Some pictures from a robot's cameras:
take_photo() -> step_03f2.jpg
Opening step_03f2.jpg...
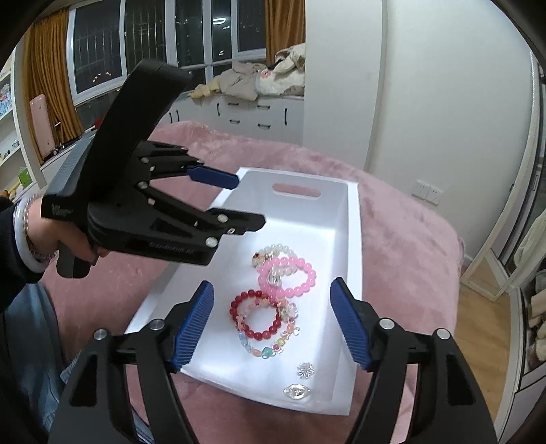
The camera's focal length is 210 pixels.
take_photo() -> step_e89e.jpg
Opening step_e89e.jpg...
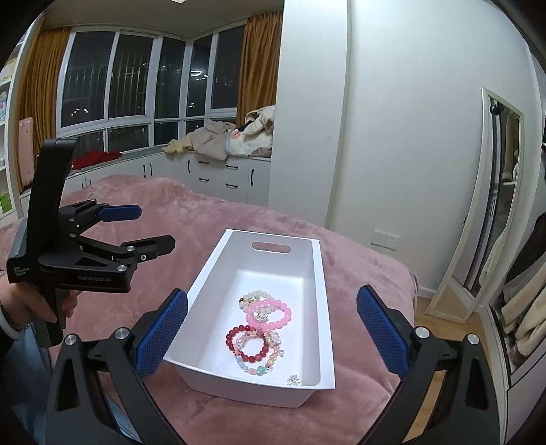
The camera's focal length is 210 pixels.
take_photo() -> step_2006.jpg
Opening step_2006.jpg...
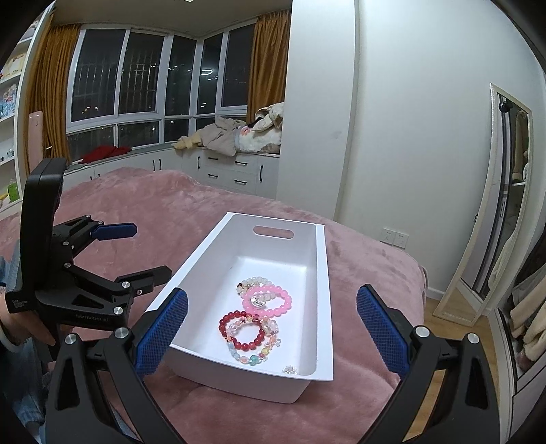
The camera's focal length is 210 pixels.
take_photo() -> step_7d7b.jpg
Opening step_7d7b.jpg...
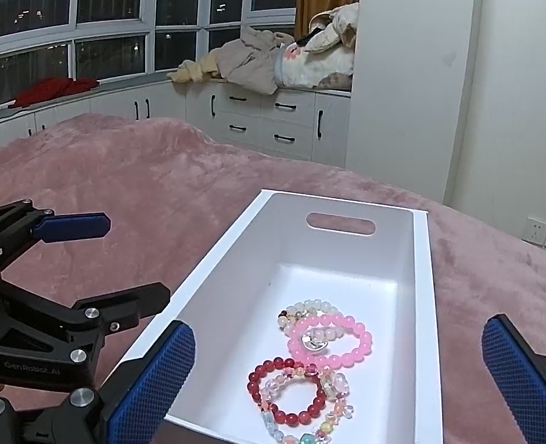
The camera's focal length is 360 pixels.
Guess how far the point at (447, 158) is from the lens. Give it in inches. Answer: 39.2 in
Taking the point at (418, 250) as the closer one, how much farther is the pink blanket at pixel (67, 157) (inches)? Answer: 16.8 in
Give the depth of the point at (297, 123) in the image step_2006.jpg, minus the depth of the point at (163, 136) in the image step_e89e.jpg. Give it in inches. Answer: -55.9 in
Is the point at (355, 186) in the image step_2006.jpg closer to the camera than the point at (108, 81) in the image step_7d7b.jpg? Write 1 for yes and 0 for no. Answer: 1
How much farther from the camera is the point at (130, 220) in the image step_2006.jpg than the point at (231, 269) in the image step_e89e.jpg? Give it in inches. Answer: 4.7 in
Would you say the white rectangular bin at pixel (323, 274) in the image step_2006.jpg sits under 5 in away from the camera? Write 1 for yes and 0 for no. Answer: 0
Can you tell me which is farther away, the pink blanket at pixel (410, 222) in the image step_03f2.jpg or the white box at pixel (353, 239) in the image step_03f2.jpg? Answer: The pink blanket
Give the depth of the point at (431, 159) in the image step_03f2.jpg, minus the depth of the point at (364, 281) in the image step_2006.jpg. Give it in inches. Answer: 17.8 in
